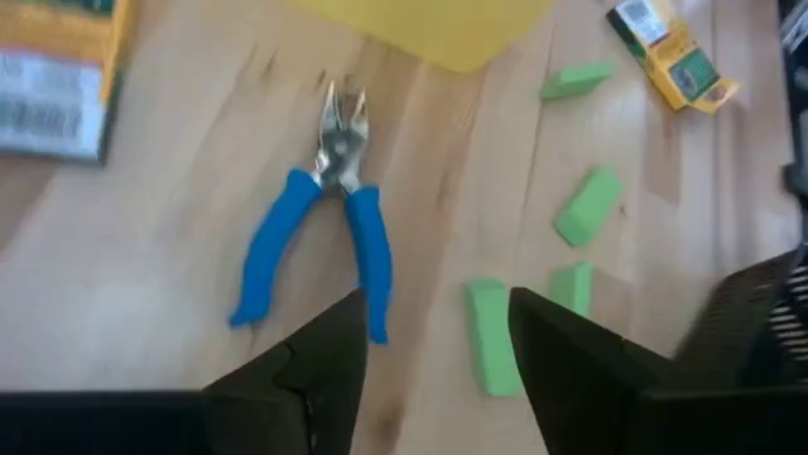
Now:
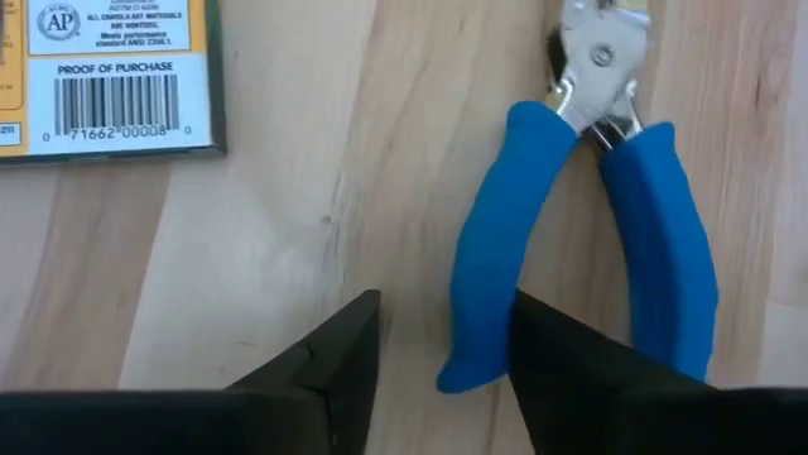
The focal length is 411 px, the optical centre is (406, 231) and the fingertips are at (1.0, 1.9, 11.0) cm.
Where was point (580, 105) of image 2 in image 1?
[326, 174]
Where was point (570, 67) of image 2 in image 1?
[321, 153]
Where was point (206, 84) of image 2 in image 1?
[102, 123]
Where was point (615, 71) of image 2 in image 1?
[350, 163]
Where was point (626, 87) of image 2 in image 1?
[354, 168]
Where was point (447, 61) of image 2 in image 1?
[262, 139]
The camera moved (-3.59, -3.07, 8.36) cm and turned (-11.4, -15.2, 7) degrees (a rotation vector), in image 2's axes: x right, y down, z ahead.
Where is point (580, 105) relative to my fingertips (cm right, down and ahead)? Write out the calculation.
Same point in image 1: (326, 174)
Lens distortion: small
With the camera's turn undone = (326, 174) rotated by (11.4, 15.2, -7) degrees = (423, 93)
Parallax in x = 423 - 580 = -157 px
Pixels from centre = 423 - 406 = 17 px
Depth = (focal length * move right - pixels from centre * move ahead) / parallax = (411 * (-3.59) - 17 * 8.36) / (-157) = (-1475.49 - 142.12) / (-157) = -1617.61 / (-157) = 10.3 cm
Right of the camera = (x - centre x) * depth / focal length = (580 - 406) * 10.3 / 411 = 4.4 cm
Down from the camera = (y - centre y) * depth / focal length = (105 - 231) * 10.3 / 411 = -3.2 cm
Offset = (right, down, depth) - fingertips = (4.4, -3.2, 10.3) - (1.0, 1.9, 11.0) = (3.4, -5.1, -0.7) cm
Would closing now pinch that exact spot? no
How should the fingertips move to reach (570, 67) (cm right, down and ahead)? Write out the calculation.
Same point in image 1: (321, 153)
Lens distortion: small
With the camera's turn undone = (321, 153) rotated by (11.4, 15.2, -7) degrees = (415, 71)
Parallax in x = 415 - 570 = -155 px
Pixels from centre = 415 - 406 = 9 px
Depth = (focal length * move right - pixels from centre * move ahead) / parallax = (411 * (-3.59) - 9 * 8.36) / (-155) = (-1475.49 - 75.24) / (-155) = -1550.73 / (-155) = 10.0 cm
Right of the camera = (x - centre x) * depth / focal length = (570 - 406) * 10.0 / 411 = 4.0 cm
Down from the camera = (y - centre y) * depth / focal length = (67 - 231) * 10.0 / 411 = -4.0 cm
Offset = (right, down, depth) - fingertips = (4.0, -4.0, 10.0) - (1.0, 1.9, 11.0) = (3.0, -5.9, -1.0) cm
Would closing now pinch that exact spot? no
